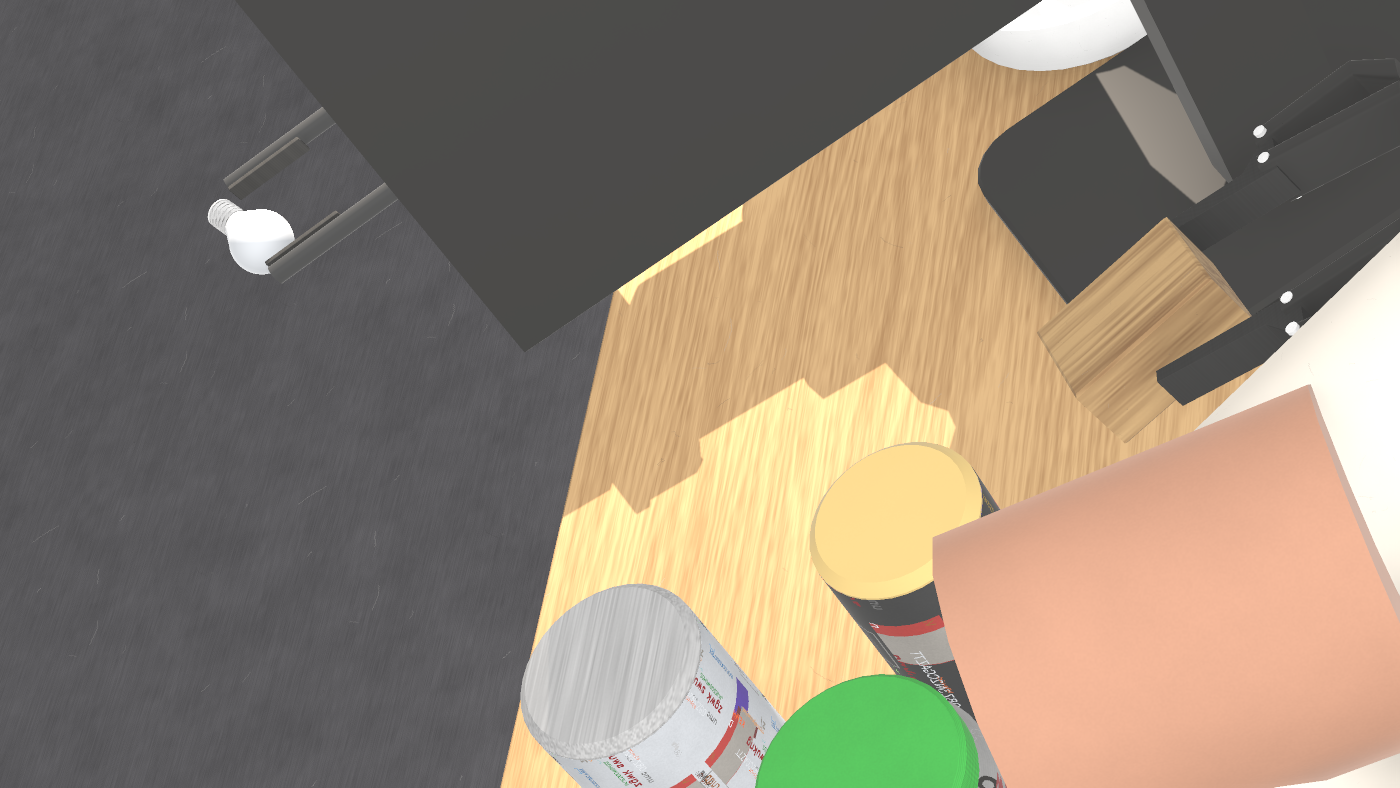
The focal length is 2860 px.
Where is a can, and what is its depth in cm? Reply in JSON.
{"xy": [644, 697], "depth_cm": 102.5}
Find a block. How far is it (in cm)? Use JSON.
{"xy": [1139, 327], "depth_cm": 98.7}
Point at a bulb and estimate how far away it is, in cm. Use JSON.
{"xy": [251, 234], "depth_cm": 127.1}
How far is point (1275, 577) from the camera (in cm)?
69.5
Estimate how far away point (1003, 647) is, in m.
0.715
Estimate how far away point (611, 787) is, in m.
1.041
